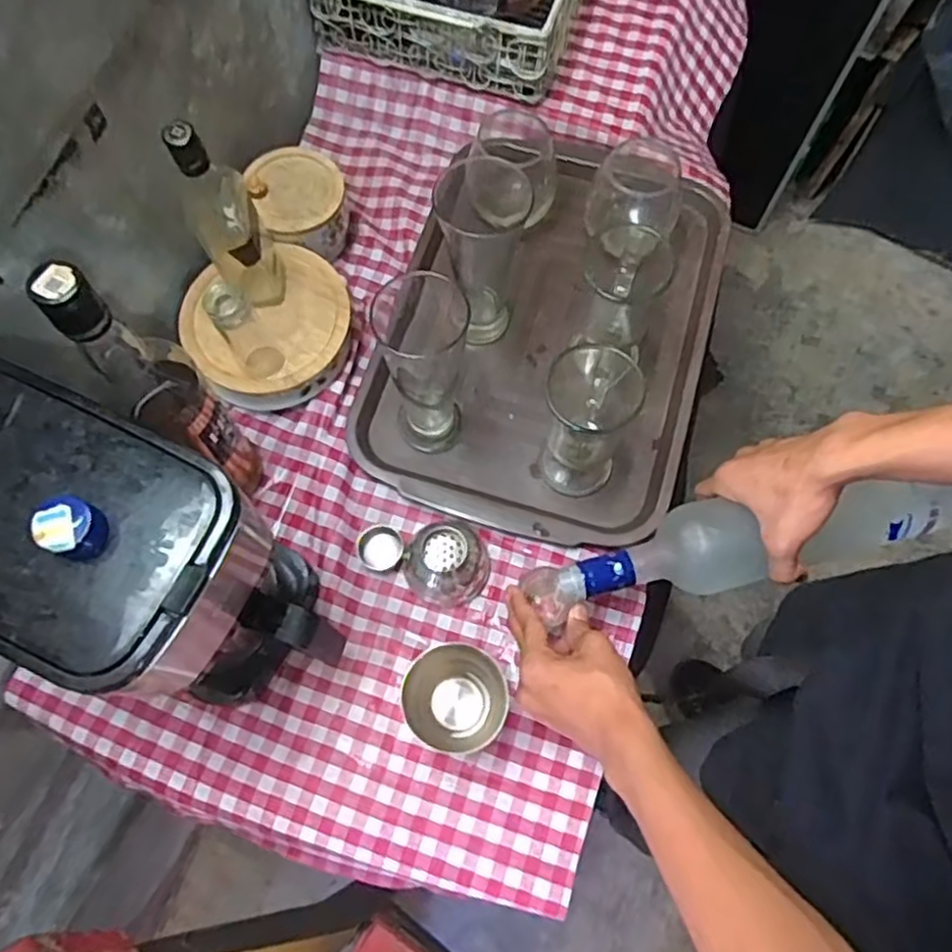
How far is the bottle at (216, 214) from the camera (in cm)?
55.5
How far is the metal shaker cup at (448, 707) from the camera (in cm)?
53.3
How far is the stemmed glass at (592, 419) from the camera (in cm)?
59.5
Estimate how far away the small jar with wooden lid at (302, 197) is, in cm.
69.1
